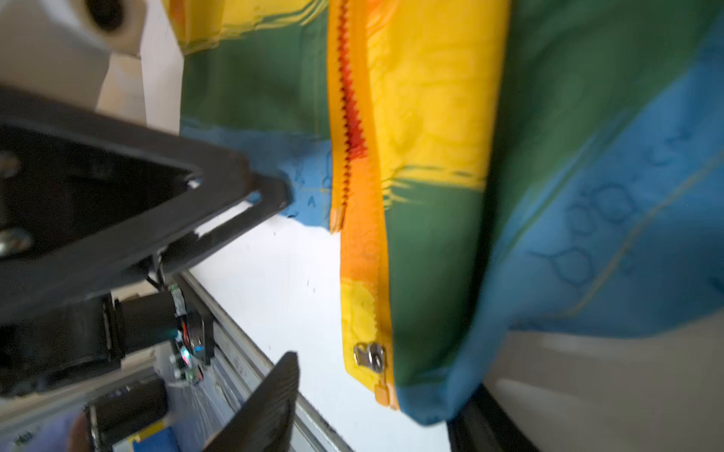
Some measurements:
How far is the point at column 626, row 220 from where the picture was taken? 5.4 centimetres.
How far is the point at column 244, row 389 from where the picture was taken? 24.1 centimetres.
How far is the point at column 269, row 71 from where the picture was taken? 13.1 centimetres.
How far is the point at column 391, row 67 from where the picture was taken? 7.3 centimetres.
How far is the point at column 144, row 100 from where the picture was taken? 51.4 centimetres.
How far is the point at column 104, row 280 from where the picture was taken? 7.8 centimetres.
